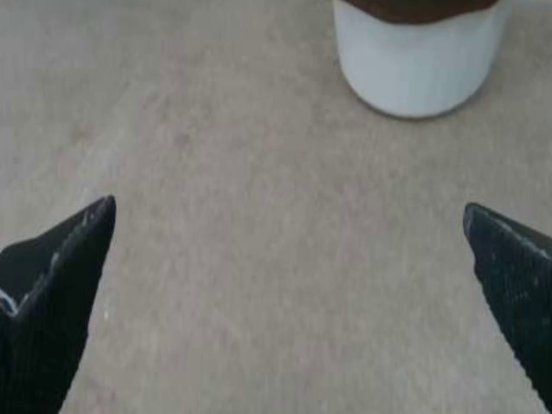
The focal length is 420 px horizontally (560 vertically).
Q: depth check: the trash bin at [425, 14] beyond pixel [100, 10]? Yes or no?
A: No
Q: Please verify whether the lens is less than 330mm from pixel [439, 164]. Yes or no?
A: No
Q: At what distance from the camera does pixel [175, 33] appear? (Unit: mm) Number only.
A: 703
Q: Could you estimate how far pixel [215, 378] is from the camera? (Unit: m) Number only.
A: 0.422
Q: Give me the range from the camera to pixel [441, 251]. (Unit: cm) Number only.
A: 45.7
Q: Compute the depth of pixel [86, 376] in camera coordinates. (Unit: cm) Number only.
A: 43.7
